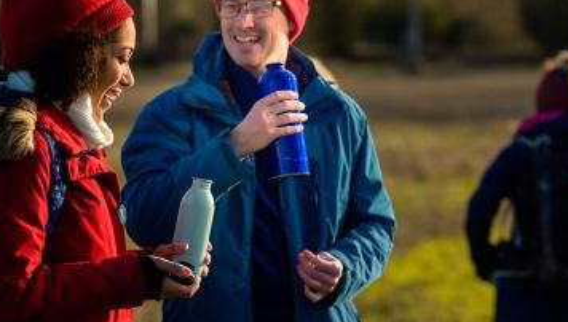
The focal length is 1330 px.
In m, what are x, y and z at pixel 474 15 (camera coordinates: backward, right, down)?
(-57.02, 8.10, -6.21)

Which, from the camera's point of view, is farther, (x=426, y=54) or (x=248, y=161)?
(x=426, y=54)

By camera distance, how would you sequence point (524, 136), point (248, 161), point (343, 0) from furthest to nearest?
1. point (343, 0)
2. point (524, 136)
3. point (248, 161)

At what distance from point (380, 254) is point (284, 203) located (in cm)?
31

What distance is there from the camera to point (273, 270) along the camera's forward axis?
3.27 meters

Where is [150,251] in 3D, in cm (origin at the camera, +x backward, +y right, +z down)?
(-262, -26, 18)

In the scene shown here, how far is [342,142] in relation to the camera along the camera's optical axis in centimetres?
331

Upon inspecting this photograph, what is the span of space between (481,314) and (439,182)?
7.24 meters

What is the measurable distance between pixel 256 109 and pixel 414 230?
9.12 meters

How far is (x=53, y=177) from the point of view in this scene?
2507mm

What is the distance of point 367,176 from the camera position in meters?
3.39

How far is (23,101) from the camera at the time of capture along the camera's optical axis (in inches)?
98.8

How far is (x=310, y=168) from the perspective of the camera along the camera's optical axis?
3273 millimetres

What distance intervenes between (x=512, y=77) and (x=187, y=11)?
14305 millimetres

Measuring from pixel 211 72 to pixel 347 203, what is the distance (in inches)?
18.7

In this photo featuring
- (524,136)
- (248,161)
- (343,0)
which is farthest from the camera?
(343,0)

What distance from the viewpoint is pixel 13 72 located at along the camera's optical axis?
2611 mm

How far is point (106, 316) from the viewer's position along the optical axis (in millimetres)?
2631

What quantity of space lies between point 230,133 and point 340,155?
44 cm

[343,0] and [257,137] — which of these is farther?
[343,0]

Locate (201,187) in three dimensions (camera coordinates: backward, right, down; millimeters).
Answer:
(-2647, -163, 52)

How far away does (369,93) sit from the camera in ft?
115

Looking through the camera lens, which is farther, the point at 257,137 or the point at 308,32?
the point at 308,32
